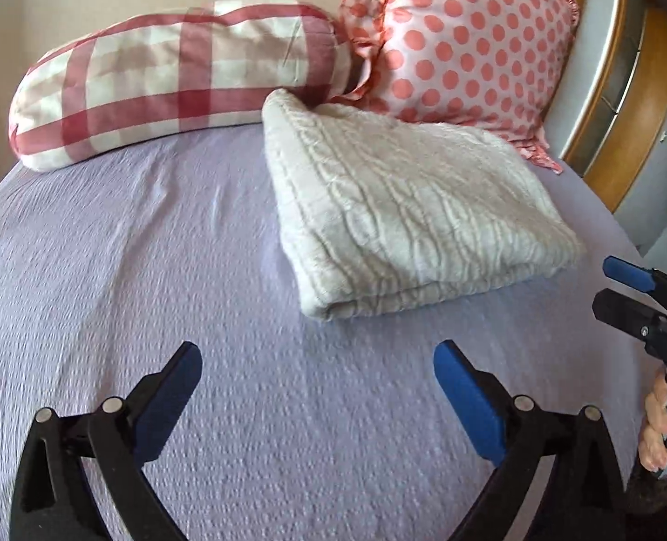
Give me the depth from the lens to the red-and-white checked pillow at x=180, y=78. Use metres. 0.196 m
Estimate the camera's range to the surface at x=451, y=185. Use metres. 0.155 m
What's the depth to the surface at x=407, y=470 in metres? 0.111 m
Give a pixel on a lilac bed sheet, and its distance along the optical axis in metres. x=133, y=260, 0.154 m
